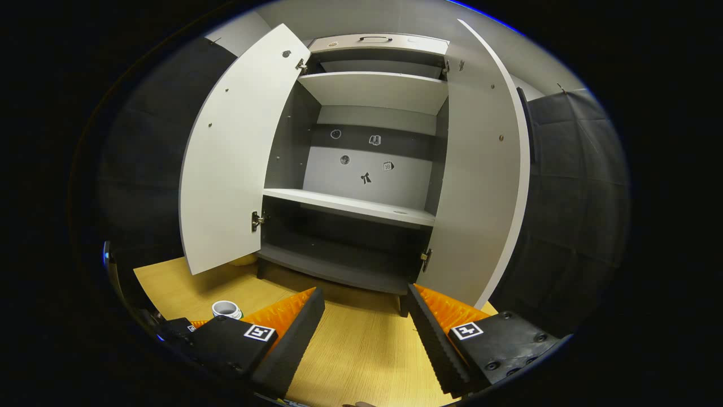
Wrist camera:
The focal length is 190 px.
Depth estimate for the spot at (396, 332), please. Report lengths in cm. -> 39.5cm
Give me the direct distance from the spot at (360, 302) to the spot at (473, 168). Report lengths in cm. -> 53.9cm
What's the spatial distance between the spot at (396, 332) and the spot at (456, 115)? Report lengths in cm. -> 64.4cm
Taking the spot at (473, 168) as the reference, how far behind it is the spot at (360, 302) in depth? Report lengths in cm. -> 28.5cm
What is the distance between the camera and the spot at (279, 286)? Report lengths in cm. -> 52.6cm
